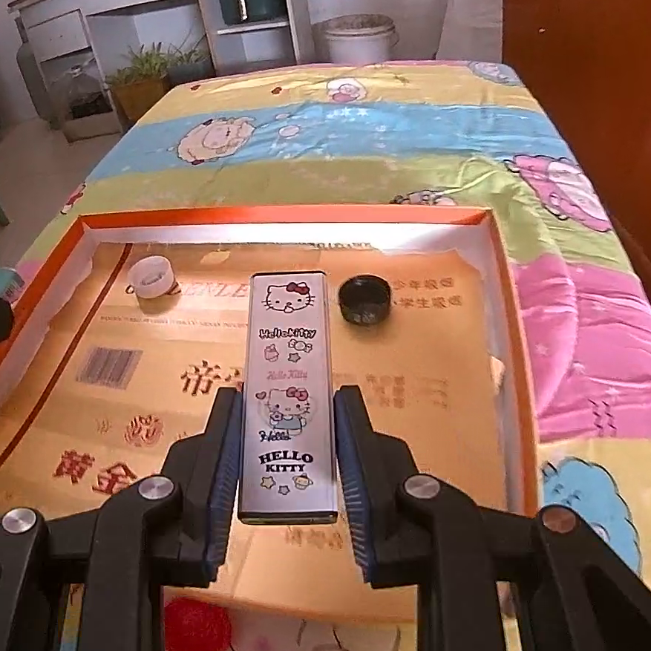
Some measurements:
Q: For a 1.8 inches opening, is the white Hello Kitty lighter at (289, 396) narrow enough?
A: Yep
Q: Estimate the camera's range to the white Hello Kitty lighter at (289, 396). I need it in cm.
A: 12.0 centimetres
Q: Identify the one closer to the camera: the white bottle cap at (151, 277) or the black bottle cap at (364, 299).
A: The black bottle cap
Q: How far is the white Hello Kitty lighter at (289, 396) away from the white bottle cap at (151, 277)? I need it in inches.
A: 7.8 inches
